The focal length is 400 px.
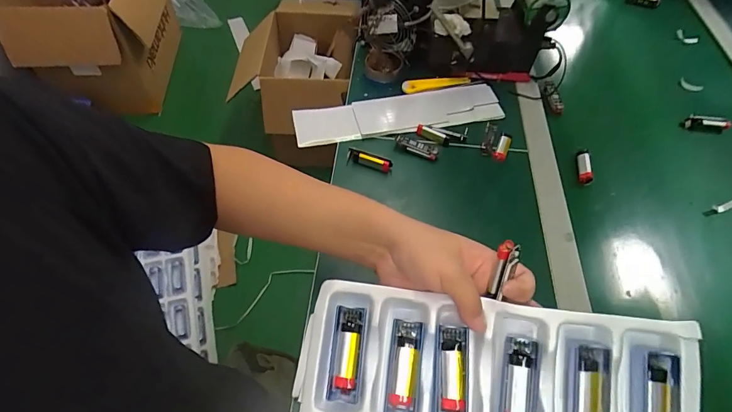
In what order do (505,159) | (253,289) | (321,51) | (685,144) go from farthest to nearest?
(321,51) → (253,289) → (685,144) → (505,159)

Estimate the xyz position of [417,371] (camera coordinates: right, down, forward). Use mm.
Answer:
(44, 142, 340)

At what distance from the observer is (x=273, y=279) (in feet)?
4.357

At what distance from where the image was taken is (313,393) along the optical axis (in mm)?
346

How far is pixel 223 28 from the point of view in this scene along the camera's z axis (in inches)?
90.55

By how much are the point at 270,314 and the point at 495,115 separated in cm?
95.1

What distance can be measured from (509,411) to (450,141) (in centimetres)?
40.4

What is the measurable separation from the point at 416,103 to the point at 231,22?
83.15 inches

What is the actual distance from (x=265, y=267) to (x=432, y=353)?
1069 mm

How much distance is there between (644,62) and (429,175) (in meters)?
0.730

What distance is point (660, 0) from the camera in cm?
94.1

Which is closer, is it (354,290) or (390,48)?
(354,290)

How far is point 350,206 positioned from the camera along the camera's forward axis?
38.4 cm

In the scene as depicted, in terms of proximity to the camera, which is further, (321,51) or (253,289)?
(321,51)

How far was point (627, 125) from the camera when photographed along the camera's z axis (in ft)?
2.269

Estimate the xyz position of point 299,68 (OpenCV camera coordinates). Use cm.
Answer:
(-25.4, -52.5, 152.3)

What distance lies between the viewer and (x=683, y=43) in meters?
0.893

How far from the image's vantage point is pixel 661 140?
68.7 cm

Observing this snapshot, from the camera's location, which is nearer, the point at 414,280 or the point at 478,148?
the point at 414,280

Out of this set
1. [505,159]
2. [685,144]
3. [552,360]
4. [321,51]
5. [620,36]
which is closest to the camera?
[552,360]

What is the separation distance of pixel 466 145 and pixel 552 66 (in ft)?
0.875

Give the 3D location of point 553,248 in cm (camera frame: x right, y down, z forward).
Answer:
(25.8, 5.9, 54.7)

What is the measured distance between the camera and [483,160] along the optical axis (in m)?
0.620
